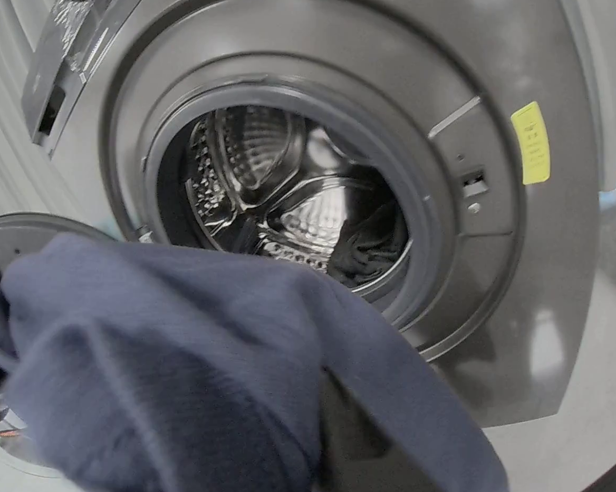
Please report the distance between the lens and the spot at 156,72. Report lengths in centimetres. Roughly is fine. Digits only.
20

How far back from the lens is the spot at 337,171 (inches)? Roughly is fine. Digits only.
20

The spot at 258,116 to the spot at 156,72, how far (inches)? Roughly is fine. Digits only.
12

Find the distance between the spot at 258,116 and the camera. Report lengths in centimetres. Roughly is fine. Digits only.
49

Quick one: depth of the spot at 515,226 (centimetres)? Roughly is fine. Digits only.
19

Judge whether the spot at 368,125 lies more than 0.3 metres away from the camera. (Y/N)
N.

